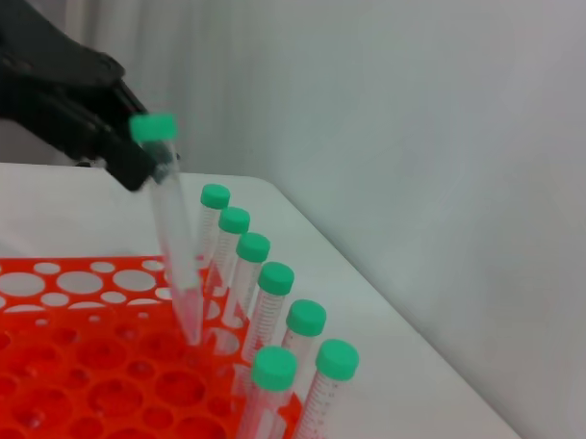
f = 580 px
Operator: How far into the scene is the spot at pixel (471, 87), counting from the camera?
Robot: 491 mm
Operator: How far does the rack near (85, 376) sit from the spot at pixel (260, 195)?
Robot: 409 mm
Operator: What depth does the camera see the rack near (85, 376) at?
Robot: 333 mm
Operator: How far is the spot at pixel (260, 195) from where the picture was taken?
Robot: 716 mm
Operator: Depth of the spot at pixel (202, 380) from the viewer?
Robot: 352 mm
